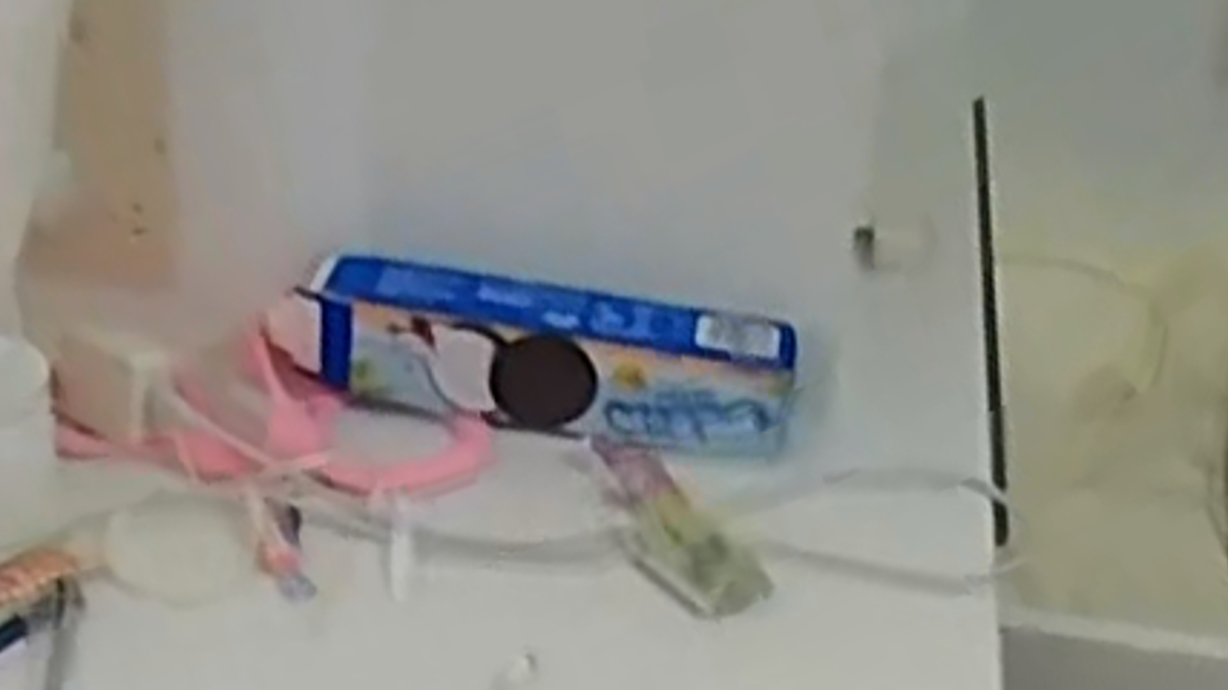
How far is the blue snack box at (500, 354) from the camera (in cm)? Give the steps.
Edge pixels: (266, 317), (794, 401)
Actual size ≈ 26.2 cm
Apparent size = √((794 - 266)² + (401 - 317)²) = 535 px
Focal length ≈ 1900 px
Depth = focal length × actual size / apparent size = 1900 × 26.2 / 535 = 93.0 cm
